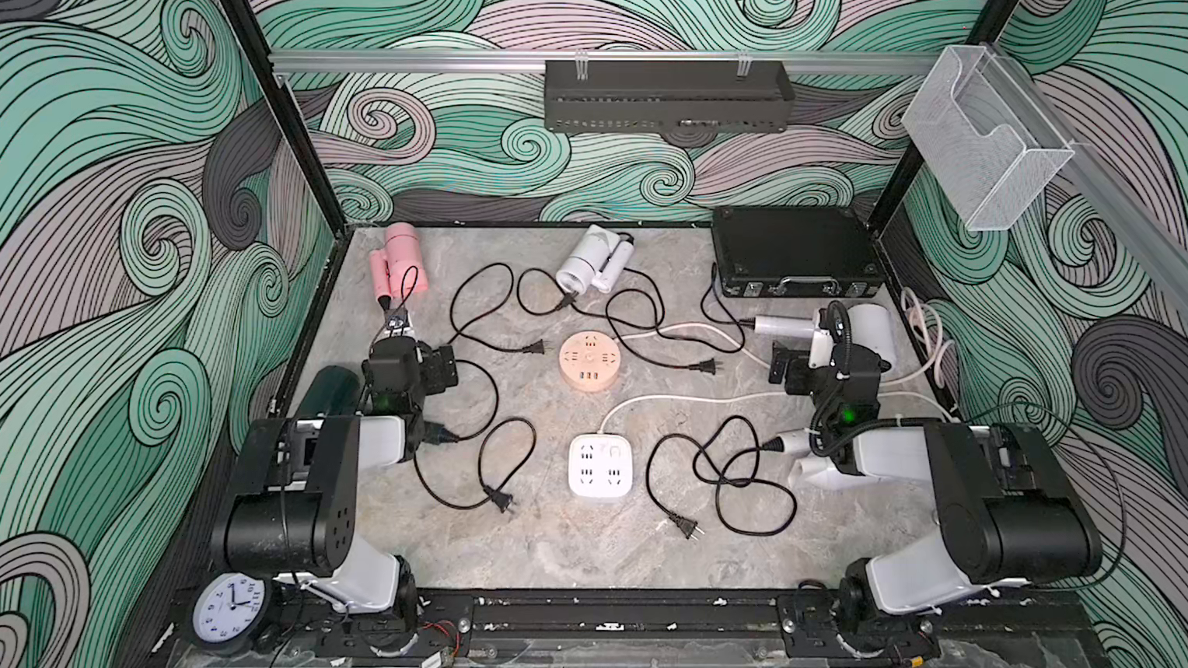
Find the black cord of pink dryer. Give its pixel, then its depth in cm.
(396, 311), 84.5 cm
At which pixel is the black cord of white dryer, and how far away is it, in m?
(701, 365), 0.995 m
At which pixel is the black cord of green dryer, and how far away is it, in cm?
(500, 499), 84.5 cm
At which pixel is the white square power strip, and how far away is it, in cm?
(601, 466), 86.8 cm
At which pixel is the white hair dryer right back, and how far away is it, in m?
(871, 325), 0.996 m
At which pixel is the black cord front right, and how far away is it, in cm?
(777, 445), 88.7 cm
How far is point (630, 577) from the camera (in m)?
0.791
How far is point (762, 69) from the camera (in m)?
0.960
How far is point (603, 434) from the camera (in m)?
0.910
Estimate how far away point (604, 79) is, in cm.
97.7
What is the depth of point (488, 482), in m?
0.878
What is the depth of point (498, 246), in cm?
120.6
